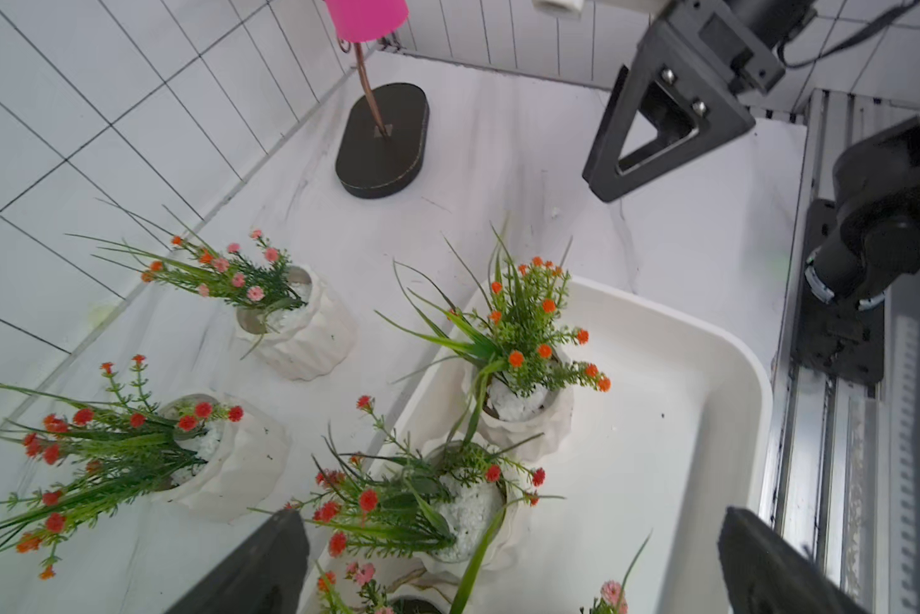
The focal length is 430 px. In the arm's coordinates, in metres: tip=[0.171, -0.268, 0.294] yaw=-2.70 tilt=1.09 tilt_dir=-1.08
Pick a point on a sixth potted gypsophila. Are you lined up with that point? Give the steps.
Sixth potted gypsophila: at (294, 319)
Where the gripper would land if it went straight down: (540, 586)
Offset right in the image ≈ -0.207 m
Offset up in the image ≈ 0.186 m
Image right, in the arm's axes = (cos(yaw), sin(yaw)) = (cos(-2.70), sin(-2.70)) = (-0.904, -0.427)
Image up, in the arm's axes = (-sin(yaw), cos(yaw)) = (0.427, -0.904)
Move = offset right × image right + offset up × image up = -0.207 × (-0.904, -0.427) + 0.186 × (0.427, -0.904) = (0.267, -0.080) m
Target = tip + move = (0.171, -0.268) + (0.267, -0.080) = (0.438, -0.348) m
Length of the move = √(0.267² + (-0.080)²) = 0.279 m
Lined up (within 0.02 m)? 0.279 ≥ 0.02, so no
